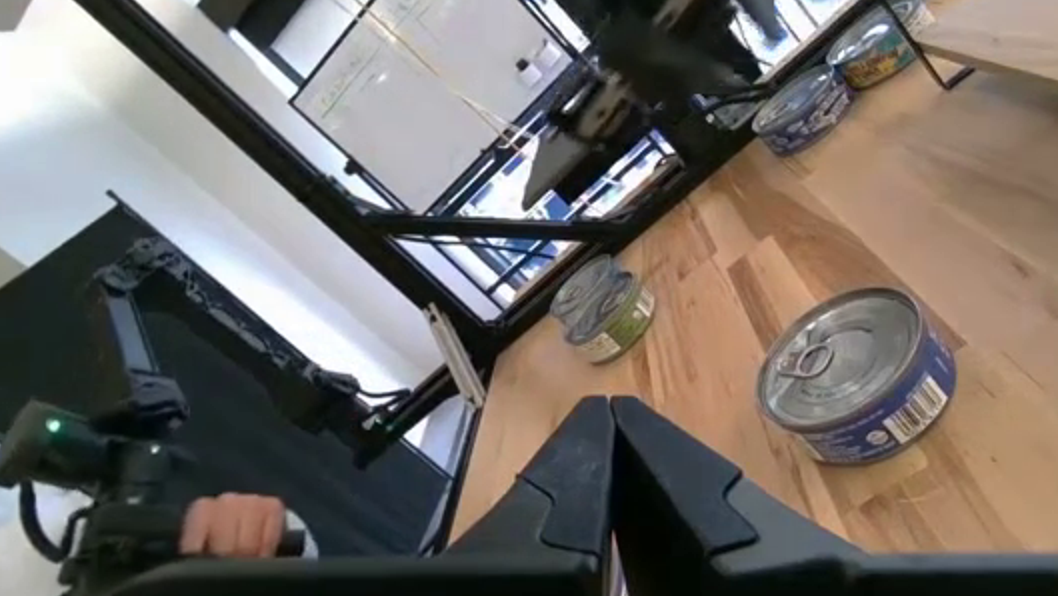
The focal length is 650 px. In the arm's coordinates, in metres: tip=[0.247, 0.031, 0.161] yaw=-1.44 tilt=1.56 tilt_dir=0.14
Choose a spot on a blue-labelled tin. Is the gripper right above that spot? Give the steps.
Blue-labelled tin: at (859, 383)
Where the gripper would land: below the picture
Error right in the picture ≈ 0.036 m
Error up in the picture ≈ 0.161 m
Picture right, in the arm's axes = (cos(yaw), sin(yaw)) = (cos(-1.44), sin(-1.44)) = (0.130, -0.991)
Picture up, in the arm's axes = (-sin(yaw), cos(yaw)) = (0.991, 0.130)
Move = error right × picture right + error up × picture up = 0.036 × (0.130, -0.991) + 0.161 × (0.991, 0.130) = (0.164, -0.015) m
New position = tip + move = (0.247, 0.031) + (0.164, -0.015) = (0.411, 0.016) m
Length of the move = √(0.164² + (-0.015)²) = 0.165 m
Lined up (within 0.02 m)? 0.165 ≥ 0.02, so no
